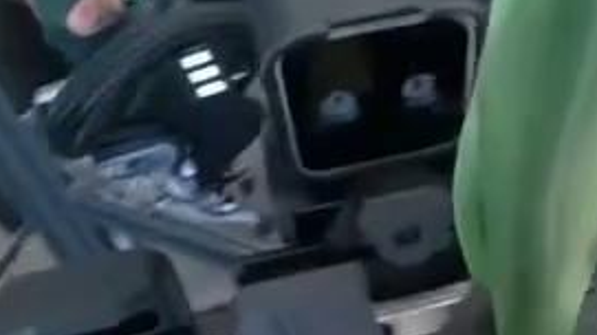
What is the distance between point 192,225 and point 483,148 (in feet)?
1.689

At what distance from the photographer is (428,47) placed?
0.159 meters

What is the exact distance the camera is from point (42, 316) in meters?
0.162

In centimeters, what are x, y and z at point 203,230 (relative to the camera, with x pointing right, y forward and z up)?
(-7.1, 58.3, -5.0)

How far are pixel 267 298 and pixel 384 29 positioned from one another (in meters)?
0.062

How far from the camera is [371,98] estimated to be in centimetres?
16.6

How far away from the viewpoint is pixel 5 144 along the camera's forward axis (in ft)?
1.767

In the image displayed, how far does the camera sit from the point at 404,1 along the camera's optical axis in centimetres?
15.1

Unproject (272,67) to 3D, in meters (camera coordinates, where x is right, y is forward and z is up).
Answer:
(-0.005, 0.159, 0.021)

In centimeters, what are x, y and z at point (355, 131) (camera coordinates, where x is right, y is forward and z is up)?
(1.4, 17.1, 0.8)

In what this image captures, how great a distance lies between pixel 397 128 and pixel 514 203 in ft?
0.318

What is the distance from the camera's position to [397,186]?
0.556ft

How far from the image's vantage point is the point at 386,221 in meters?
0.166

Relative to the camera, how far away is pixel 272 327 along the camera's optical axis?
0.504 ft

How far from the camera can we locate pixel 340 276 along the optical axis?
0.152 m

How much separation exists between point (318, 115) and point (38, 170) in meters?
0.421
